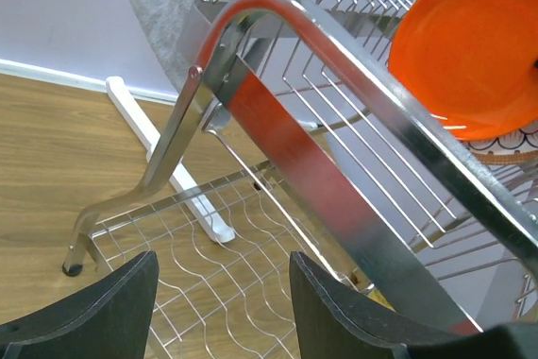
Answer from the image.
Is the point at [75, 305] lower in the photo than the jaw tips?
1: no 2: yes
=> 2: yes
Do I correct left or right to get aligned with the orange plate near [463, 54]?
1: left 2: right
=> 2: right
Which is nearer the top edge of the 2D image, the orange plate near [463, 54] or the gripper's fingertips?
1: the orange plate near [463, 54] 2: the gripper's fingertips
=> 1: the orange plate near [463, 54]
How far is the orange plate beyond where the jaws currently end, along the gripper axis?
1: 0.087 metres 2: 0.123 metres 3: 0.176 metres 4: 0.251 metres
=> 4: 0.251 metres
